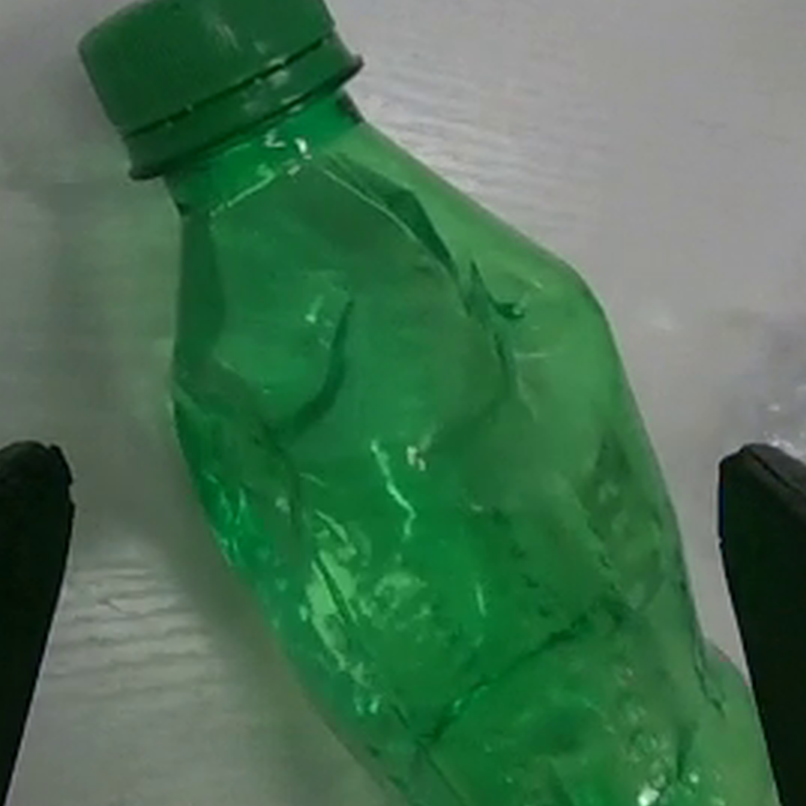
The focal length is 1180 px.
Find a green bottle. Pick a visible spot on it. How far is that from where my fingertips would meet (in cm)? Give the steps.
Where the fingertips would meet: at (393, 471), depth ≈ 14.9 cm
Green bottle: at (414, 444), depth ≈ 14.5 cm
Forward = object depth - fingertip depth = 14.5 - 14.9 = -0.4 cm
Right of the fingertips ≈ 0.3 cm
Down from the fingertips ≈ -0.4 cm
Straight-line distance = √(forward² + right² + down²) = √((-0.4)² + 0.3² + (-0.4)²) = 0.6 cm
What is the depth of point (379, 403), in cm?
14.4
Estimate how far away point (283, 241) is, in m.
0.14
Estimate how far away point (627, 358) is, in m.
0.22
